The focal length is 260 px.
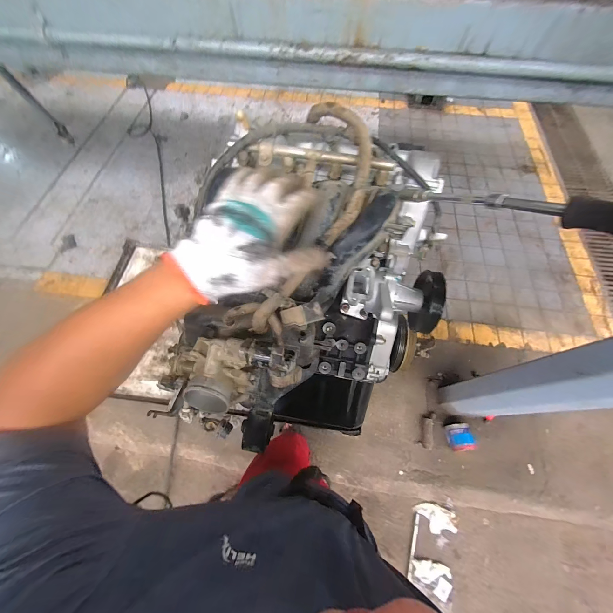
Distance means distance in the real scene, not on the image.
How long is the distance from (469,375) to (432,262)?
831mm

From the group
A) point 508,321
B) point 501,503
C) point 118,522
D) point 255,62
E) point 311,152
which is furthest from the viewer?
point 508,321

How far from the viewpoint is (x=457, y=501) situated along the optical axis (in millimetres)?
1274

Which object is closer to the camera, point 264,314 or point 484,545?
point 264,314

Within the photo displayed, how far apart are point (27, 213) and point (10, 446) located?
261.3 cm

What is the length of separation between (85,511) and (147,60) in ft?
2.748

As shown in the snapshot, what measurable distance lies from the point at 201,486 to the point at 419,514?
43.12 inches

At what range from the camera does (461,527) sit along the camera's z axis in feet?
4.075

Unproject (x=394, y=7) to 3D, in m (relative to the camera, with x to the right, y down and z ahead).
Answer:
(0.166, -0.565, 0.490)

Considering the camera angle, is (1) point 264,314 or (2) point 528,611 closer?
(1) point 264,314

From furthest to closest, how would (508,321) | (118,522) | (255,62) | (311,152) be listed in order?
(508,321)
(255,62)
(311,152)
(118,522)

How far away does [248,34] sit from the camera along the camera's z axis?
1.766 ft

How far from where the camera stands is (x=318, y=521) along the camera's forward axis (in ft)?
1.172

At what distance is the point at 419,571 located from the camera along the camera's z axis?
1.191m

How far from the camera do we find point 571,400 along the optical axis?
2.630 feet

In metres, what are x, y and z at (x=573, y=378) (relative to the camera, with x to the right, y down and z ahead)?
(0.808, 0.218, 0.786)

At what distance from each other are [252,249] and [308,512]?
379mm

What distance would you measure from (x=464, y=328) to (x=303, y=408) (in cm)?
148.0

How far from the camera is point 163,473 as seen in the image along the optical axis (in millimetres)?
1381

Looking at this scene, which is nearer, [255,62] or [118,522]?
[118,522]

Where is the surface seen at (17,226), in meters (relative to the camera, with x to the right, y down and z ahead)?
(-2.109, -0.586, 1.893)

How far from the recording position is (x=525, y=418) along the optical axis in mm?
1446

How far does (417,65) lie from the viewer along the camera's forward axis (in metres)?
0.540
